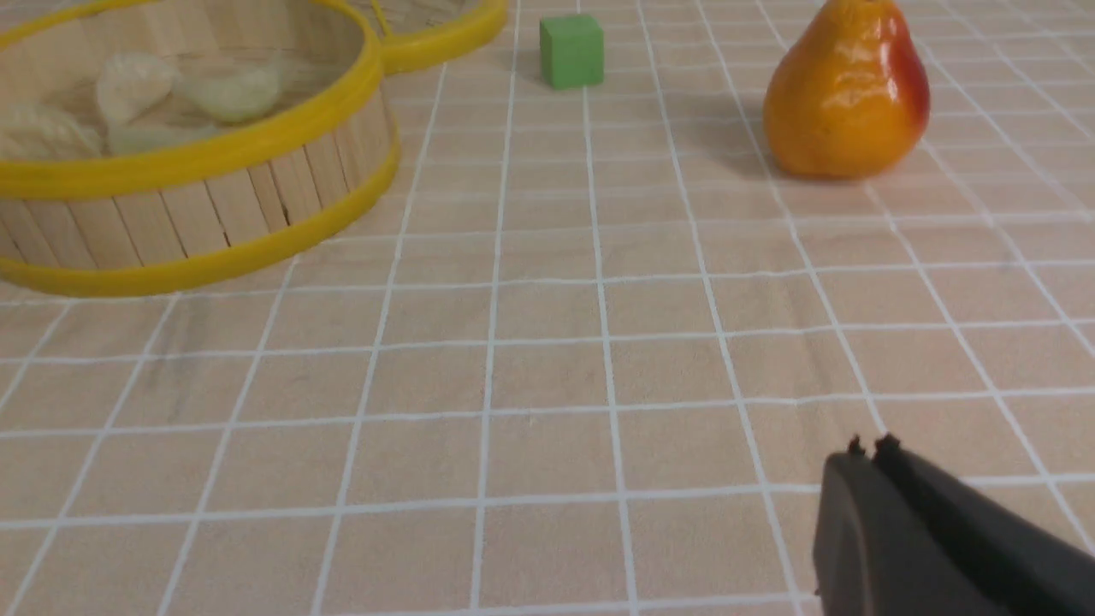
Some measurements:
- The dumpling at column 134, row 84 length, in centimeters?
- 4.7 cm.
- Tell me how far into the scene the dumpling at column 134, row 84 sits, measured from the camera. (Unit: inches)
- 17.4 in.
